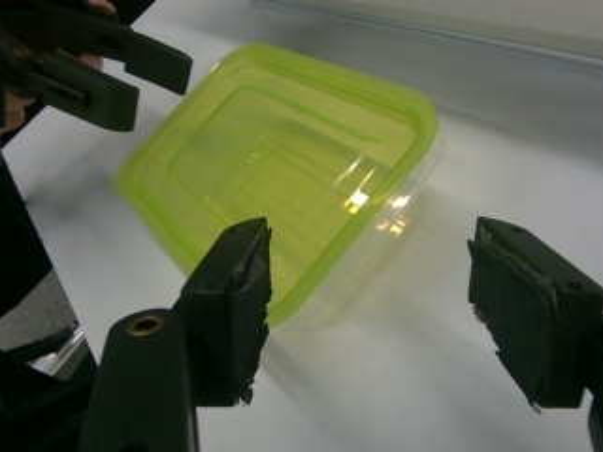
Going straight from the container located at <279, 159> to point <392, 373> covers 139 millimeters.
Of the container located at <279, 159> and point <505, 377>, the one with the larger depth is the container located at <279, 159>.
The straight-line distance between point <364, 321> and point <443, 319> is 34 millimeters.
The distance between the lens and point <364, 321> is 175 millimeters.
